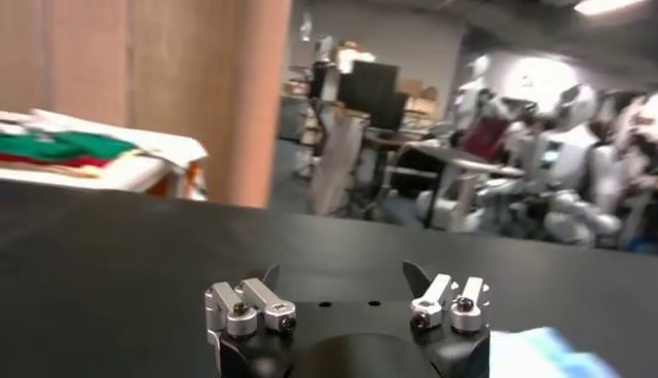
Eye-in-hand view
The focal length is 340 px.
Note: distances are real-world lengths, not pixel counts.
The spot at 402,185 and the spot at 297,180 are 1.26 metres apart.
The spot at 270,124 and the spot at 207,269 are 1.14 metres apart.
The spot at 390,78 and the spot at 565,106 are 0.98 metres apart.
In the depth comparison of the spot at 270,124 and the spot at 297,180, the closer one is the spot at 270,124.
